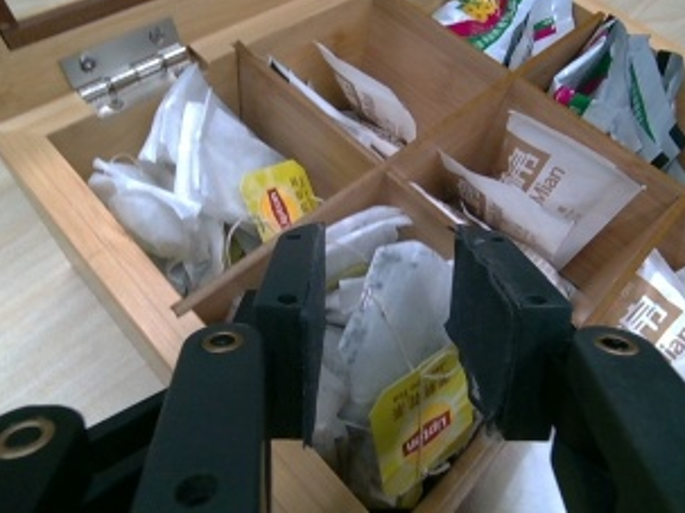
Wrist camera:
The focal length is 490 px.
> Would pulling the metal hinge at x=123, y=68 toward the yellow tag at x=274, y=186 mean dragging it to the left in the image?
No
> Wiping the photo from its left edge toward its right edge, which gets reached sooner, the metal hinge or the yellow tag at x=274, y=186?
The metal hinge
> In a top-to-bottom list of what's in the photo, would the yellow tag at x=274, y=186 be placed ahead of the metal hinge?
No
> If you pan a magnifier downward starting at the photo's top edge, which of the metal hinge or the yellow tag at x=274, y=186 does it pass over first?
The metal hinge
